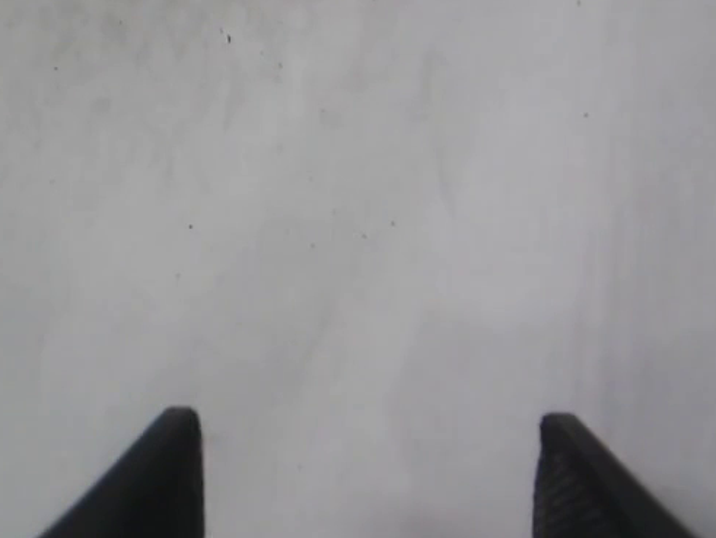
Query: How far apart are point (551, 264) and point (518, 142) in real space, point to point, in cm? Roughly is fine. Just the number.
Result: 4
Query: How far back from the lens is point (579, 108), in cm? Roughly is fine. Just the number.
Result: 19
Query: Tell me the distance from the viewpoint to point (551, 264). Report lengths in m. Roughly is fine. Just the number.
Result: 0.17
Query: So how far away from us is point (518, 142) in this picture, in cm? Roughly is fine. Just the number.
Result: 19
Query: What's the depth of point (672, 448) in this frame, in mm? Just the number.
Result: 153
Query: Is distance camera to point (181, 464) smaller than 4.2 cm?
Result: no
